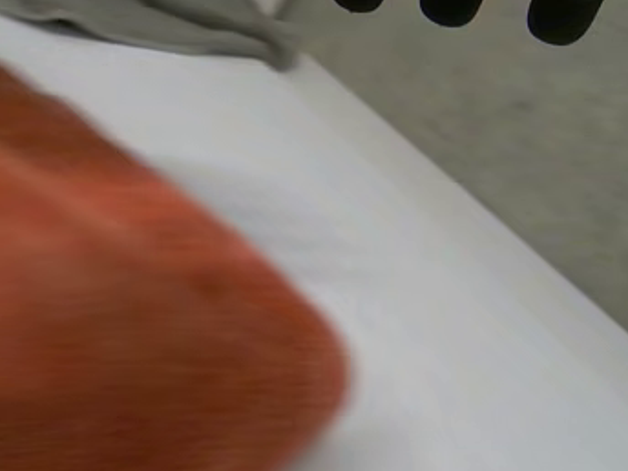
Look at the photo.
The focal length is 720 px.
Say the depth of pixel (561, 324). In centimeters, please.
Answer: 57.6 cm.
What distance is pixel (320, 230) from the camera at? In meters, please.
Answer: 0.455 m.
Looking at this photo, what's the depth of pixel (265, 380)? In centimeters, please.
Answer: 22.8 cm.
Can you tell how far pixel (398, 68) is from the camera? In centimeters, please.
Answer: 85.4 cm.
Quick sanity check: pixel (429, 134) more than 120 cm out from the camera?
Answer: Nope.
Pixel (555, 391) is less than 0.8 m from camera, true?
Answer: Yep.
